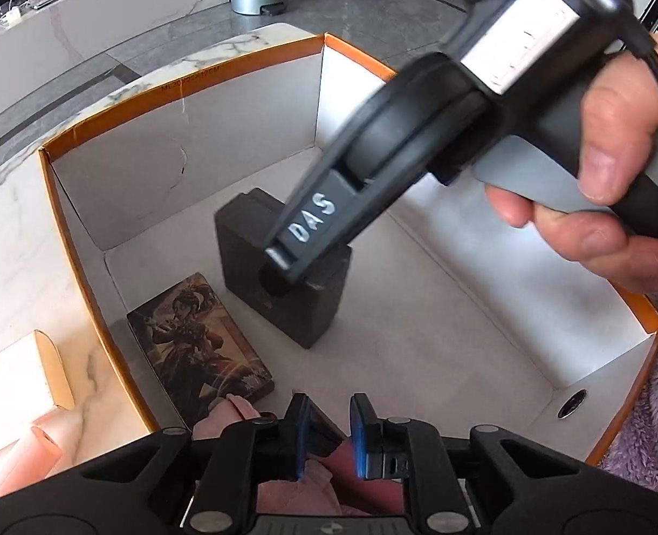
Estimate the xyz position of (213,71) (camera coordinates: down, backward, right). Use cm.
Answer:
(-13.0, -23.5, -7.5)

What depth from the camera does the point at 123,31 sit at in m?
1.27

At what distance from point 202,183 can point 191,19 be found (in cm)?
159.2

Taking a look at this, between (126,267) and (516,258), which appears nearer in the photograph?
(516,258)

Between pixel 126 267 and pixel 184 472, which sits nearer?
pixel 184 472

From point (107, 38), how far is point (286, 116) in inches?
58.83

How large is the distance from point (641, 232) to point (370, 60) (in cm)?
20.9

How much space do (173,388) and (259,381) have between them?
0.165 feet

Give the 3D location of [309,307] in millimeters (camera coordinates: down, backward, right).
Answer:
(21, -210, -10)

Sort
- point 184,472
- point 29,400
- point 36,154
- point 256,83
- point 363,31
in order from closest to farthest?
point 184,472
point 29,400
point 256,83
point 36,154
point 363,31

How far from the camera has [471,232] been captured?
0.26 meters

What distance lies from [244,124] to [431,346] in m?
0.21

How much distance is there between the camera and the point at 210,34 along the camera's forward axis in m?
1.34

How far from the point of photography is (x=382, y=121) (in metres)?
0.09

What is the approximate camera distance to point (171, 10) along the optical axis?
4.485 feet

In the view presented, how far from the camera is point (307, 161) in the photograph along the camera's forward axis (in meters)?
0.35

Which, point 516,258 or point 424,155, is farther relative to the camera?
point 516,258

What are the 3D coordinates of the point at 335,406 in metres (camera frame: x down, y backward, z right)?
(0.084, -0.235, 0.004)

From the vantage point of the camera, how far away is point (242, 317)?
0.859 feet

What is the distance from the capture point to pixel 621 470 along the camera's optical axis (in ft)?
0.48

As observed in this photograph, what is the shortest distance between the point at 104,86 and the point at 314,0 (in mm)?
1057

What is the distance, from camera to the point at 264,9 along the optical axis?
1437mm

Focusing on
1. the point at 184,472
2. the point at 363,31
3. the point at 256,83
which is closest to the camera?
the point at 184,472
